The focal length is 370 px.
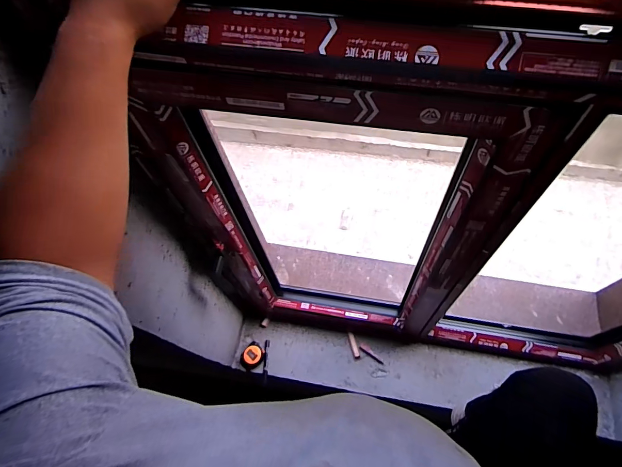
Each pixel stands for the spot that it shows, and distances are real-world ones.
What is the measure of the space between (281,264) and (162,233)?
67.0cm

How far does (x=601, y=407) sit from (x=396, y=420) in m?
1.04

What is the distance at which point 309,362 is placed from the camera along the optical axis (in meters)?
1.21

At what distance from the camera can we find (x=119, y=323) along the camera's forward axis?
0.35 metres

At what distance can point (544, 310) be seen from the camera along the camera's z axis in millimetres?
1209

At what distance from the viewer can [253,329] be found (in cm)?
127.8

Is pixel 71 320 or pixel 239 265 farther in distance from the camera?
pixel 239 265

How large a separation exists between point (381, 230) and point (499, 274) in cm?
90.3

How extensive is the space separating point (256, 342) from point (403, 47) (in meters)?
1.08

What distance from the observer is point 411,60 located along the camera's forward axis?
344 mm

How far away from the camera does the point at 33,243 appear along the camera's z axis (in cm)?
35.0

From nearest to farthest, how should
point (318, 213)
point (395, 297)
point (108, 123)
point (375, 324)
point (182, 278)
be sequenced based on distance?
point (108, 123) < point (182, 278) < point (375, 324) < point (395, 297) < point (318, 213)

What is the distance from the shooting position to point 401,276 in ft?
4.29

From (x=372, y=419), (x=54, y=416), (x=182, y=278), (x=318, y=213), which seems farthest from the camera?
(x=318, y=213)

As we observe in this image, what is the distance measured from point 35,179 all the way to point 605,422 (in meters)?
1.47

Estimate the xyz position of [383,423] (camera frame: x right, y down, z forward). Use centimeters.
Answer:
(9.4, 24.2, 46.3)

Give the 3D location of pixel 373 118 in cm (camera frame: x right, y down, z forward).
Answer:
(7.2, -13.0, 41.1)

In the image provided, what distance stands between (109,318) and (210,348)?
29.84 inches

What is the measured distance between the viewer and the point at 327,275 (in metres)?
1.34

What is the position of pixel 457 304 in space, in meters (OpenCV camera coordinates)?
(0.533, 0.254, 1.292)

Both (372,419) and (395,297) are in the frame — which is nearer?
(372,419)

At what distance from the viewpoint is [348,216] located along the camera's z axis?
2924mm

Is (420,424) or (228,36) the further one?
(420,424)
